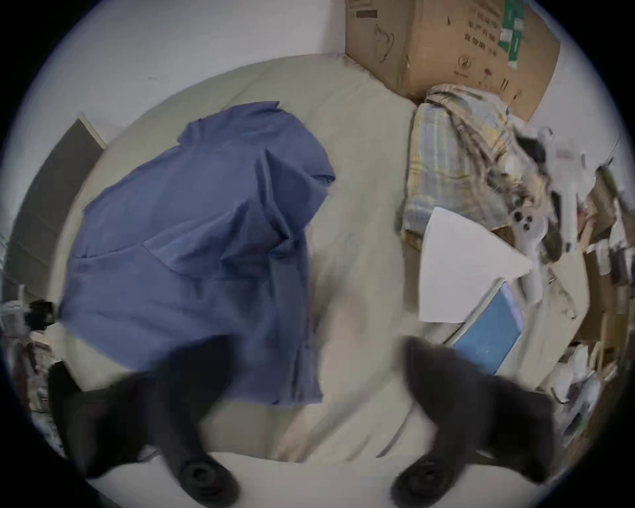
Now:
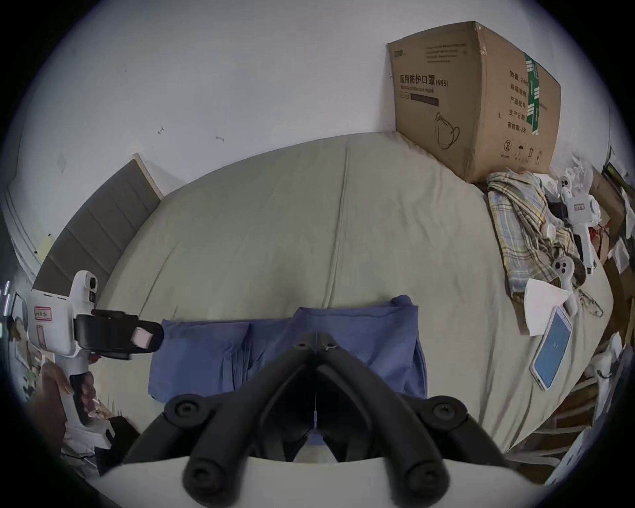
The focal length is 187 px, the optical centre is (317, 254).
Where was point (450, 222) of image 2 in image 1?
[337, 124]
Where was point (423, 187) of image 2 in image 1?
[327, 92]
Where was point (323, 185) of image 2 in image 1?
[217, 103]
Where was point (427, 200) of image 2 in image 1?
[320, 103]
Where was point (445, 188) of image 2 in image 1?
[358, 94]
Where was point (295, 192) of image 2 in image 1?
[190, 115]
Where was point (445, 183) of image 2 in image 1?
[363, 91]
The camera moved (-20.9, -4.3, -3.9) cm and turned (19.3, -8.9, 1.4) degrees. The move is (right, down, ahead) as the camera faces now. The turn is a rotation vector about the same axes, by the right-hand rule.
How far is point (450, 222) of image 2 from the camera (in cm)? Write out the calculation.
Same point in image 1: (337, 124)
Lens distortion: too large to triangulate
Estimated depth ≈ 32.4 cm
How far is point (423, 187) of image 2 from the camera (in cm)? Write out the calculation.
Same point in image 1: (327, 92)
Lens distortion: too large to triangulate
Estimated depth ≈ 41.6 cm
